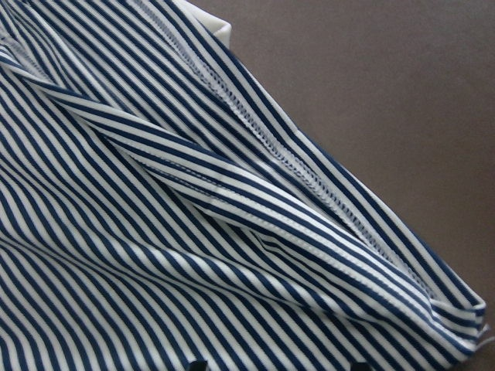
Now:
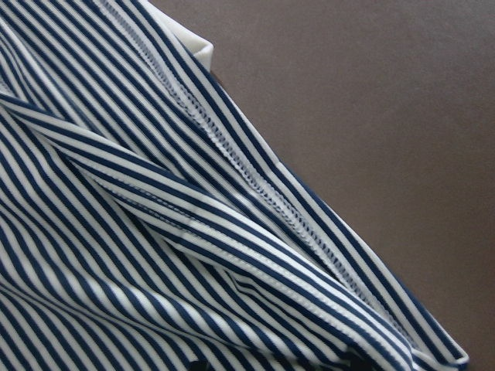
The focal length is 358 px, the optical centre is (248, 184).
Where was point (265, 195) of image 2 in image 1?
[286, 161]
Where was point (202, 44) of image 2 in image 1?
[220, 24]
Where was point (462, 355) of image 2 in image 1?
[478, 302]
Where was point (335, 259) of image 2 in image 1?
[354, 218]
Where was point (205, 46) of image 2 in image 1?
[223, 26]
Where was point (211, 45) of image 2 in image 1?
[229, 24]
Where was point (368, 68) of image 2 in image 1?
[380, 36]
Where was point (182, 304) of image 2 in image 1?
[214, 262]
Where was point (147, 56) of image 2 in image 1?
[171, 39]
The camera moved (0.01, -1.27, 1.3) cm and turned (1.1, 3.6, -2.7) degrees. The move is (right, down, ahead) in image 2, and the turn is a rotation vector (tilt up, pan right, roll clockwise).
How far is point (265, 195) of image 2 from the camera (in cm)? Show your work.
Match in image 1: (286, 161)
Lens distortion: small
Corrected for the turn = (286, 161) rotated by (-1.1, -3.6, 2.7) degrees = (264, 169)
Parallax in y = 169 - 195 = -26 px
Pixels from centre = 169 - 184 = -15 px
Depth = (focal length × move down - pixels from centre × move ahead) / parallax = (358 × (-1.27) - (-15) × 1.3) / (-26) = (-454.66 - (-19.5)) / (-26) = -435.16 / (-26) = 16.7 cm
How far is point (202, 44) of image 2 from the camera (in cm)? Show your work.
Match in image 1: (220, 24)
Lens distortion: small
Corrected for the turn = (220, 24) rotated by (-1.1, -3.6, 2.7) degrees = (205, 30)
Parallax in y = 30 - 44 = -14 px
Pixels from centre = 30 - 184 = -154 px
Depth = (focal length × move down - pixels from centre × move ahead) / parallax = (358 × (-1.27) - (-154) × 1.3) / (-14) = (-454.66 - (-200.2)) / (-14) = -254.46 / (-14) = 18.2 cm
